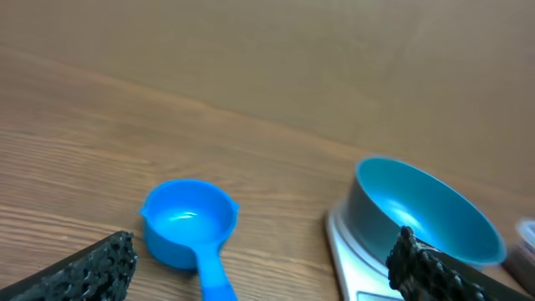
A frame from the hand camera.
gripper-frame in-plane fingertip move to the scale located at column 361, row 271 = right: 0.104 metres, down: 0.181 metres
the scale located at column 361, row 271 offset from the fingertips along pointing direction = 0.141 metres
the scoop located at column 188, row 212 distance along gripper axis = 0.172 metres
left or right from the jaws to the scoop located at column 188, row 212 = left
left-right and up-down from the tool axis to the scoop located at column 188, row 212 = left: 0.089 metres, down: 0.124 metres
